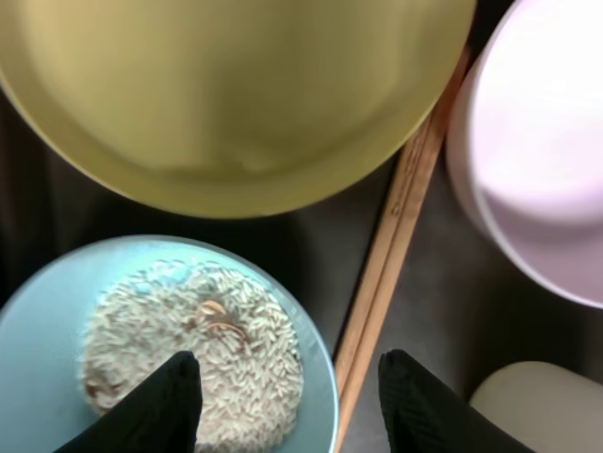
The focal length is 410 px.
Input: In the approach direction, what's the distance between the fingertips and the light blue bowl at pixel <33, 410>? (Unit: mm) No need to be exact.
Output: About 35 millimetres
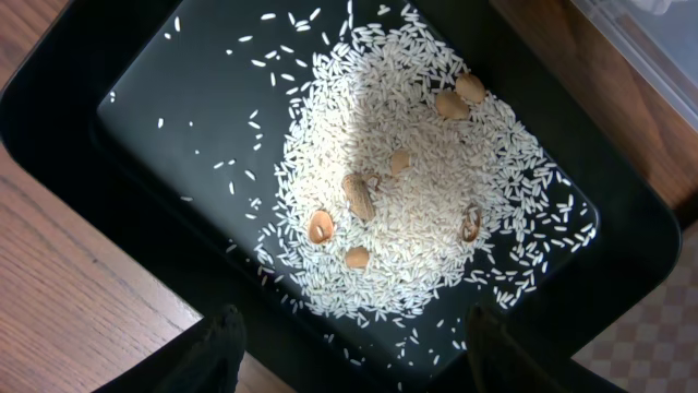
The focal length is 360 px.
Input: In the approach direction, what's the distance between the fingertips and the black tray at pixel <57, 140>? (Unit: mm) No need to be exact.
Output: About 94 millimetres
